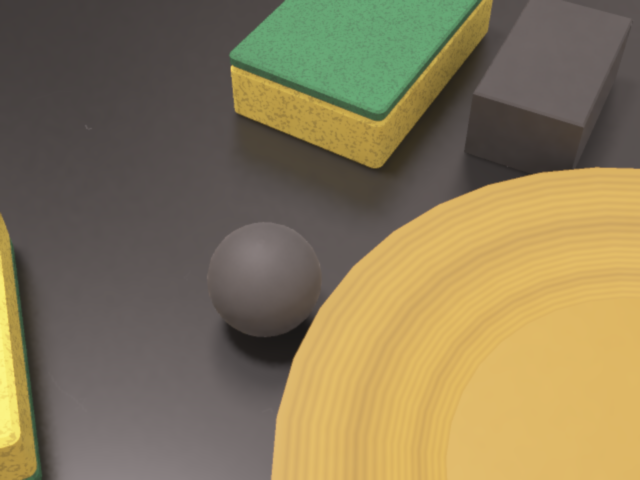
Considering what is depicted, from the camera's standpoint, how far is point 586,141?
15.39 inches

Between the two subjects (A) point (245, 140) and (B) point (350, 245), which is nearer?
(B) point (350, 245)

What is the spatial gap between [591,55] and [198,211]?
0.174 meters

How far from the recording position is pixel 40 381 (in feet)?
1.044

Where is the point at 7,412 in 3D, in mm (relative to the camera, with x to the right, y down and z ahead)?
(-93, 52, 275)

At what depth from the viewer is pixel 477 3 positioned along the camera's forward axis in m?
0.413

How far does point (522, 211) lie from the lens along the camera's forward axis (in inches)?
13.77

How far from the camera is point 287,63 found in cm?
38.0

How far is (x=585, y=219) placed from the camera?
349mm

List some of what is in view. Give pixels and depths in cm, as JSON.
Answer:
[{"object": "block", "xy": [546, 86], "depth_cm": 36.9}]

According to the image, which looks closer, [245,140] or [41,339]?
[41,339]

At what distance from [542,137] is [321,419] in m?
0.151

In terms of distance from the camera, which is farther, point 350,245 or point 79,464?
point 350,245

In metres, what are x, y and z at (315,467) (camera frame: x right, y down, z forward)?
(-0.001, 0.069, 0.280)

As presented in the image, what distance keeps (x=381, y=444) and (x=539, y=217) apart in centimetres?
11.3

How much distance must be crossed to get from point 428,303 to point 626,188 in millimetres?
96

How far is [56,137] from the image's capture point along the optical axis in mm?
400

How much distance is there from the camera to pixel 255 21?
0.454 metres
